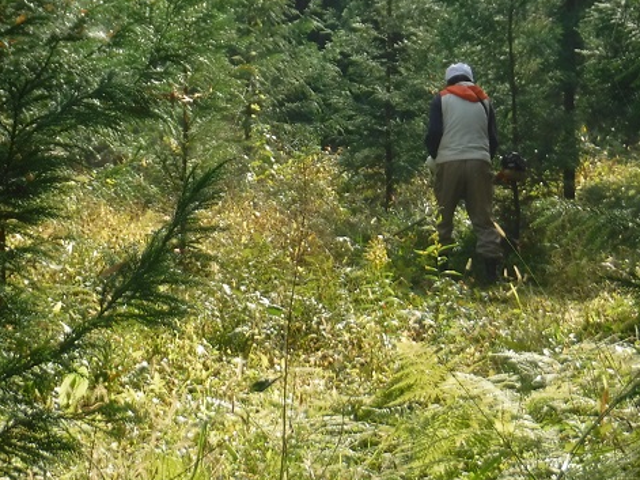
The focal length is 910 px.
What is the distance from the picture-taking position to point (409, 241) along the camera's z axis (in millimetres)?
11402

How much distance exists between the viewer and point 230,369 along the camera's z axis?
6631 mm

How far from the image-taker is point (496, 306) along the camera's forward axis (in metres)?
8.76

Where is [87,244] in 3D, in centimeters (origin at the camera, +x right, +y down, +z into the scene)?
(-216, 4, 834)

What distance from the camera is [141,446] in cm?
512

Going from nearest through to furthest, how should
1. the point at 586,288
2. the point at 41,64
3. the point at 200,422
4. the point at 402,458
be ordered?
the point at 41,64, the point at 402,458, the point at 200,422, the point at 586,288

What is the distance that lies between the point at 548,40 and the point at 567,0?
1377 millimetres

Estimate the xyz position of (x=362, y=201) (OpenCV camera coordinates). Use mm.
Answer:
(690, -630, 15383)

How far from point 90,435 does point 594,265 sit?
6960 millimetres

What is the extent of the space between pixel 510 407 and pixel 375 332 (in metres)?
3.36

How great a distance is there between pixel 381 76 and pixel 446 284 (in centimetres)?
651

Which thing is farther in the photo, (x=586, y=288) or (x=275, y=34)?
(x=275, y=34)

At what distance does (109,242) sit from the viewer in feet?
30.7

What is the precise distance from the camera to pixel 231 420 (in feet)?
17.6

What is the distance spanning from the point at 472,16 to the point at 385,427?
31.1ft

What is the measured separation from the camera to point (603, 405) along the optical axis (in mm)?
3577

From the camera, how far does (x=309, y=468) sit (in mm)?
4390

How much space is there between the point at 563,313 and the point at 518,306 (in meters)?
0.72

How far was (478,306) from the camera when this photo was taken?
872 cm

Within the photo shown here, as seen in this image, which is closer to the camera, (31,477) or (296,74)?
(31,477)

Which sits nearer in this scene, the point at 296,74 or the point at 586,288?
the point at 586,288

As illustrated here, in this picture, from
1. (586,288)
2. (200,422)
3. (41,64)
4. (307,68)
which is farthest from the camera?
(307,68)

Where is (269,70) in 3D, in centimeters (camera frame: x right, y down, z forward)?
(-91, -302, 1638)
